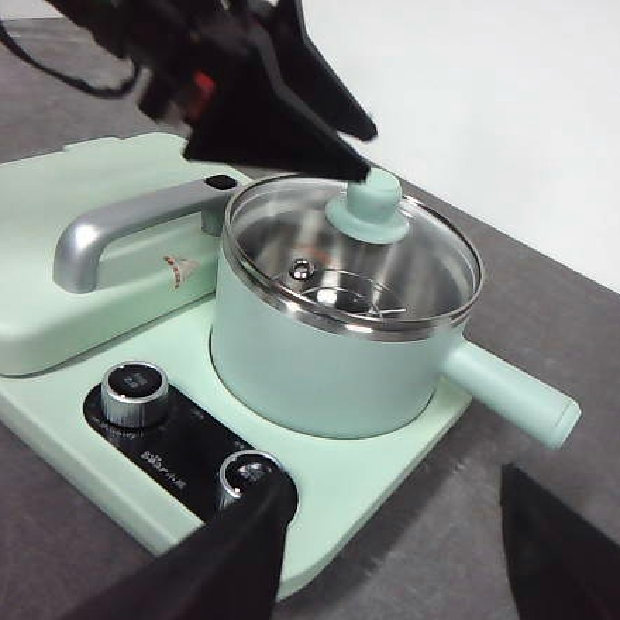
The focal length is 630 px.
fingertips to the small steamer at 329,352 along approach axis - 20.2 cm
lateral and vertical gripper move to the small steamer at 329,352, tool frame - left: 3.4 cm, down: 5.6 cm
